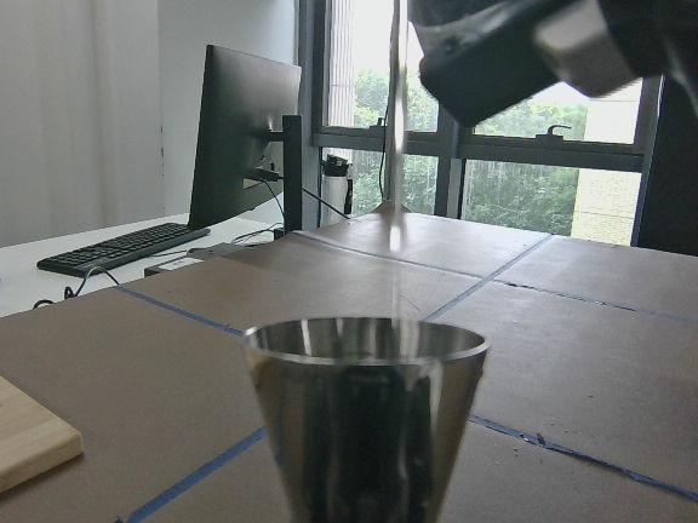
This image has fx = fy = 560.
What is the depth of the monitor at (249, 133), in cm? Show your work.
Actual size ≈ 31.2 cm
Opposite edges: (241, 213), (257, 56)
Apparent size = √((257 − 241)² + (213 − 56)²) = 158 px
Distance from the camera = focal length × actual size / apparent size = 560 × 31.2 / 158 = 110.6 cm
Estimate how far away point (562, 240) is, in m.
1.154
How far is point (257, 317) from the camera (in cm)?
70.3
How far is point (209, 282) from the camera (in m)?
0.831
